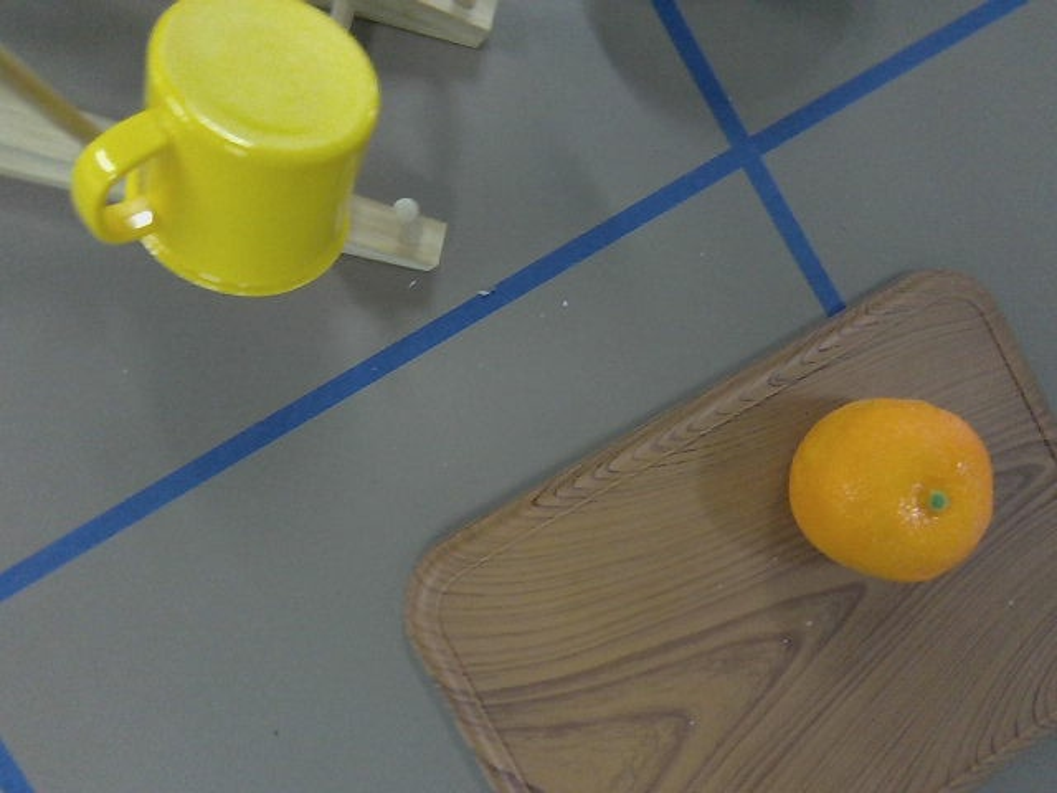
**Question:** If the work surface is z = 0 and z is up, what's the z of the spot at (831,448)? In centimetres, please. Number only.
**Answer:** 5.0

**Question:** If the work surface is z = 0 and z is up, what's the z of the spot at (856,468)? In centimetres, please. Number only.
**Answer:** 6.0

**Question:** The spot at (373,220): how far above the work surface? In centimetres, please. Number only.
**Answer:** 2.5

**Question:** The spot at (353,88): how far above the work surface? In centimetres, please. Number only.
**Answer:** 9.7

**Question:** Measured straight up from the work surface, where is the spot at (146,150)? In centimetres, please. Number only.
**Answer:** 10.7

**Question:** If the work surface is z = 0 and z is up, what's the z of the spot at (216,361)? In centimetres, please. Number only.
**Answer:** 0.0

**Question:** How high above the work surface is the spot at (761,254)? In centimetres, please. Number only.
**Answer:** 0.0

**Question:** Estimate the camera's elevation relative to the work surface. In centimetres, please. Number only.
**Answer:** 33.4

